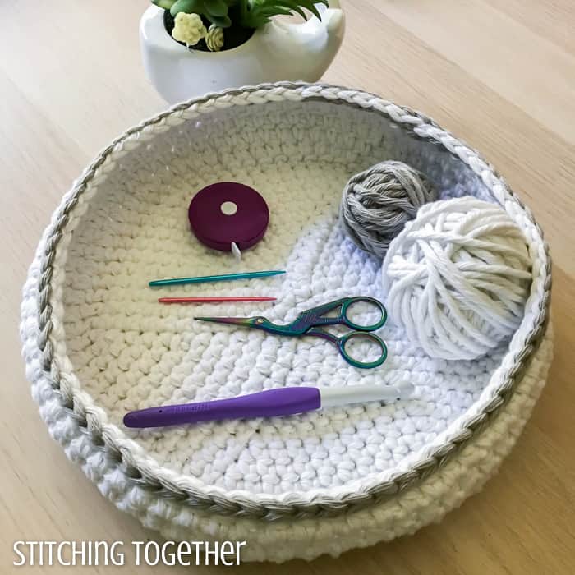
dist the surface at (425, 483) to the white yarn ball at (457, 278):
4.3 inches.
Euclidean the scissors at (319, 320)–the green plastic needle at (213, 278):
2.7 inches.
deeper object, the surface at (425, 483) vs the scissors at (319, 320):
The scissors at (319, 320).
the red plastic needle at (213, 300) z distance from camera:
24.3 inches.
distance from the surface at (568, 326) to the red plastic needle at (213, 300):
8.1 inches.
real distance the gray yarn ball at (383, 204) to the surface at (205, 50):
5.8 inches.
